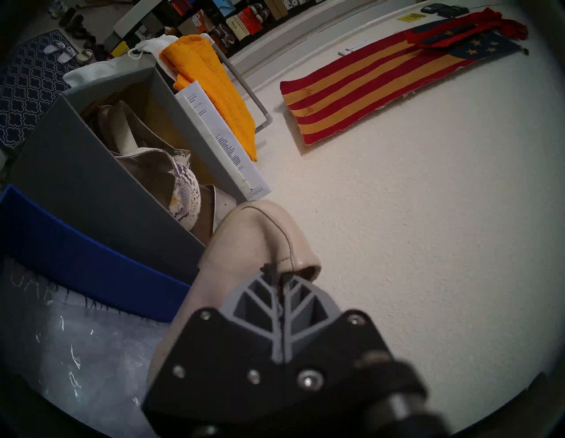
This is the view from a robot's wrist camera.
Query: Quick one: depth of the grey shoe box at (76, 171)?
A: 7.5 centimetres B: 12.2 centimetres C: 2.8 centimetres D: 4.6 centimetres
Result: B
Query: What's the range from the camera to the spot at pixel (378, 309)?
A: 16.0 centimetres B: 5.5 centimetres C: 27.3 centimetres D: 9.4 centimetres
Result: C
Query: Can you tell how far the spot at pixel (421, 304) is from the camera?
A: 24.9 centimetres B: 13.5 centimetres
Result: A
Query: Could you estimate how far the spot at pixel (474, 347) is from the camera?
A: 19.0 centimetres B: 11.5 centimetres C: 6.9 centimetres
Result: A
